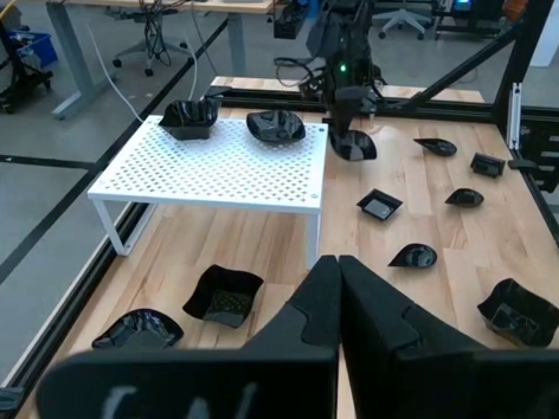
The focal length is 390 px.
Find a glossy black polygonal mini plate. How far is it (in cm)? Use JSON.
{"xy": [524, 318], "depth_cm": 50.3}
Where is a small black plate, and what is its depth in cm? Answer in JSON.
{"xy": [379, 205], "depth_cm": 70.0}
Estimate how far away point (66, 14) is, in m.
2.321
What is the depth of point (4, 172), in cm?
214.8
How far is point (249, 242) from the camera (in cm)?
64.2
